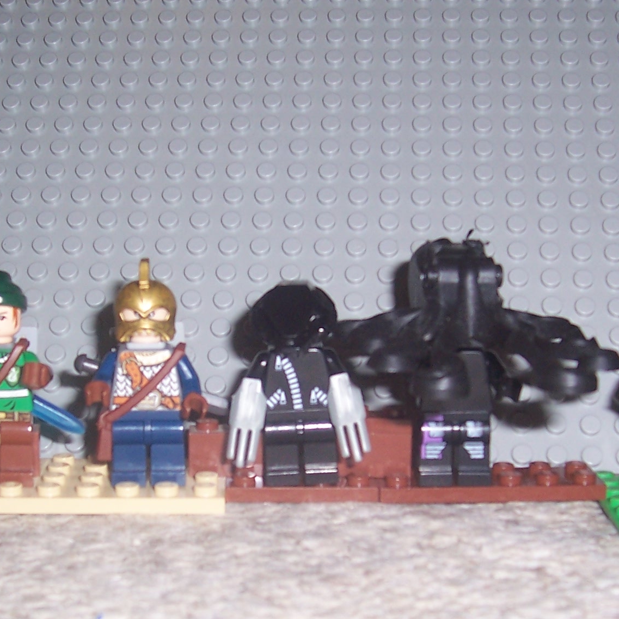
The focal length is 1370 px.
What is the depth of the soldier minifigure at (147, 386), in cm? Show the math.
Edge pixels: (139, 262), (182, 483)
Actual size: about 4.7 cm
Apparent size = sqrt((182 - 139)^2 + (483 - 262)^2) = 225 px
Depth = focal length * actual size / apparent size = 1370 * 4.7 / 225 = 28.6 cm
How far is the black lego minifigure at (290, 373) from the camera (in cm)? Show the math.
Edge pixels: (295, 284), (295, 486)
Actual size: about 4.2 cm
Apparent size = 486 - 284 = 202 px
Depth = focal length * actual size / apparent size = 1370 * 4.2 / 202 = 28.5 cm
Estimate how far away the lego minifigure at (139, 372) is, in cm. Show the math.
Edge pixels: (141, 259), (183, 483)
Actual size: about 4.7 cm
Apparent size = sqrt((183 - 141)^2 + (483 - 259)^2) = 228 px
Depth = focal length * actual size / apparent size = 1370 * 4.7 / 228 = 28.2 cm
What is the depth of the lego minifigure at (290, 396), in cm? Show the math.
Edge pixels: (298, 283), (298, 485)
Actual size: about 4.2 cm
Apparent size = 485 - 283 = 202 px
Depth = focal length * actual size / apparent size = 1370 * 4.2 / 202 = 28.5 cm
